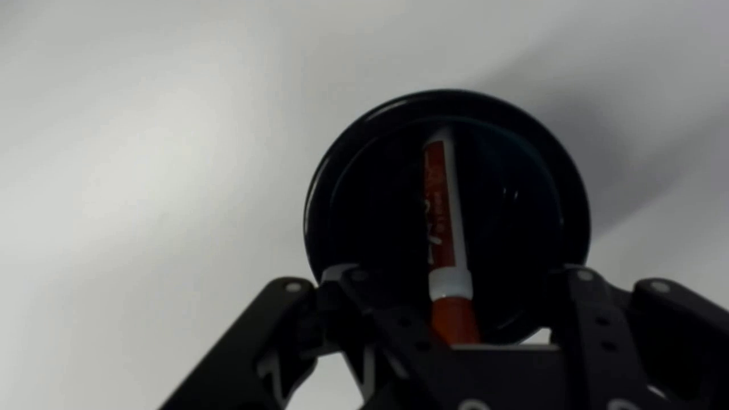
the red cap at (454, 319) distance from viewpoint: 12.0 centimetres.
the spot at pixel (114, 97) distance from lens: 24.6 centimetres.
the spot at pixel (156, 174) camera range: 25.6 centimetres.
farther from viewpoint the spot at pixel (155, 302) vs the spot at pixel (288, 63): The spot at pixel (155, 302).
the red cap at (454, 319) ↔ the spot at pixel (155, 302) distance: 23.4 centimetres.
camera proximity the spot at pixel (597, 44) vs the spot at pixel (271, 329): The spot at pixel (271, 329).
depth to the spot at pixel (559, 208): 15.2 centimetres.
